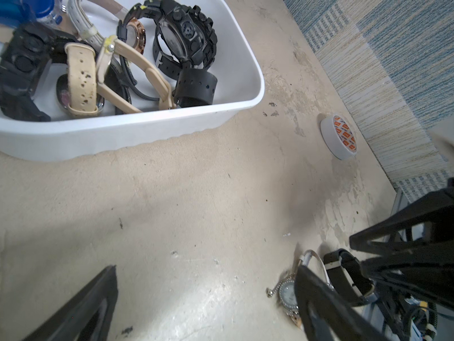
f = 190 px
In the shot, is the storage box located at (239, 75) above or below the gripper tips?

Above.

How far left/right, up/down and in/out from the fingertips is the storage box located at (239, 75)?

Right 3.8 cm, then up 7.6 cm, then forward 18.0 cm.

